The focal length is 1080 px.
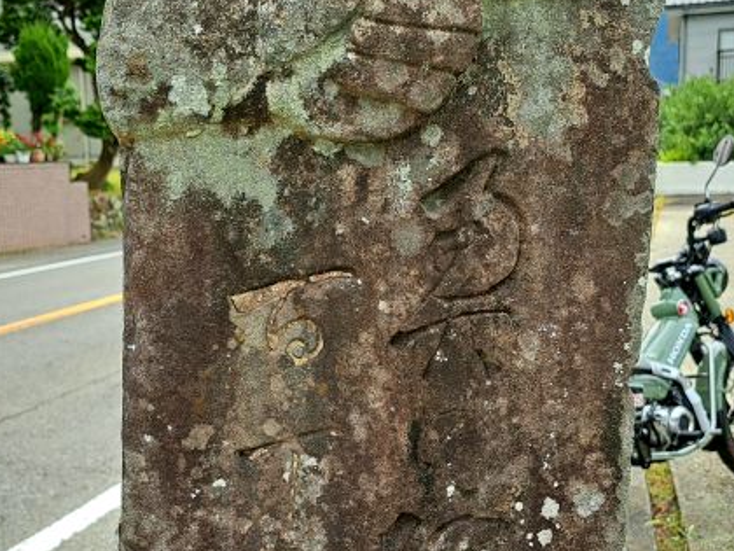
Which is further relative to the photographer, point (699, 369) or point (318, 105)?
point (699, 369)

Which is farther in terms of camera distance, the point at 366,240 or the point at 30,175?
the point at 30,175

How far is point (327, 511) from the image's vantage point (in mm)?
1925

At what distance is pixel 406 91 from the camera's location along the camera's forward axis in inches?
70.5

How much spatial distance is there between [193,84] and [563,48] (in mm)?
633

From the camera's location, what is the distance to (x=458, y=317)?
6.34 feet

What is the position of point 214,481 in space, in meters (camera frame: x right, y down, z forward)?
(-0.27, 0.37, 1.89)

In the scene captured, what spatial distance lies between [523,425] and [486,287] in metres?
0.26

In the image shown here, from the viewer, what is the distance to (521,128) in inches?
75.0

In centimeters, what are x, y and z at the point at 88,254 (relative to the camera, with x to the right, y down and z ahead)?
(-429, -33, 1635)

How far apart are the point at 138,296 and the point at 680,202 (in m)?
18.7

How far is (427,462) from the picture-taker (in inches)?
76.7

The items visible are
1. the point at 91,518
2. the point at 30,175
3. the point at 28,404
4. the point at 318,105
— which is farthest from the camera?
the point at 30,175

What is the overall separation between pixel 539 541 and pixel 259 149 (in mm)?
877

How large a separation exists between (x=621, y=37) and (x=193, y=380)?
0.94m

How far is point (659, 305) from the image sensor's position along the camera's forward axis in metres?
4.77

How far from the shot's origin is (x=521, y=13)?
73.9 inches

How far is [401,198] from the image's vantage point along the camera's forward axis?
73.9 inches

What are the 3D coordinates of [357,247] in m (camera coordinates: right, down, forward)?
(-0.02, -0.05, 1.88)

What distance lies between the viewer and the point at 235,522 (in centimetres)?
191

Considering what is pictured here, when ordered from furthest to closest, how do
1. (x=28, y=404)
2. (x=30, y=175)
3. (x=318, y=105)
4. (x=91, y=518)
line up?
1. (x=30, y=175)
2. (x=28, y=404)
3. (x=91, y=518)
4. (x=318, y=105)

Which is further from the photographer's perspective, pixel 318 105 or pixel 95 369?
pixel 95 369

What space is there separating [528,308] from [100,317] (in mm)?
8259
